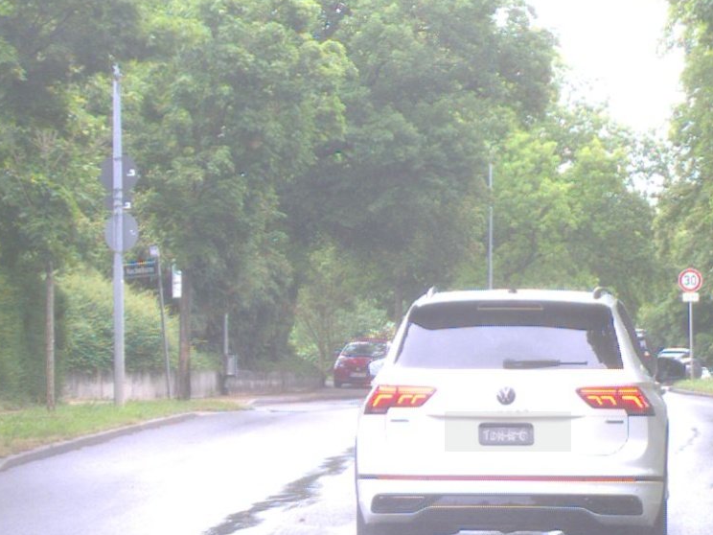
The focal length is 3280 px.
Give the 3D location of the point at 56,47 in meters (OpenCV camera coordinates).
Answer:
(-3.22, -2.34, 35.34)

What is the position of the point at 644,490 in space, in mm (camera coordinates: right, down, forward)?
(1573, 1208, 17895)

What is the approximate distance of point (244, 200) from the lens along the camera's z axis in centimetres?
5591

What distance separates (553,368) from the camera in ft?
59.1

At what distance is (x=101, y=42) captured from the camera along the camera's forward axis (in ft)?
111

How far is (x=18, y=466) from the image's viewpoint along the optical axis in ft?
99.4

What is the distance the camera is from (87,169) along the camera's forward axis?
4394 cm

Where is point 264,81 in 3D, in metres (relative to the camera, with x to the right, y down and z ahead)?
(-1.56, -3.13, 55.79)

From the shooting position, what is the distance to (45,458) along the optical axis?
105ft

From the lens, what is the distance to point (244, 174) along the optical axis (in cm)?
5667

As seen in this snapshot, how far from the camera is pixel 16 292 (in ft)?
168

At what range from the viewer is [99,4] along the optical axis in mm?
35208
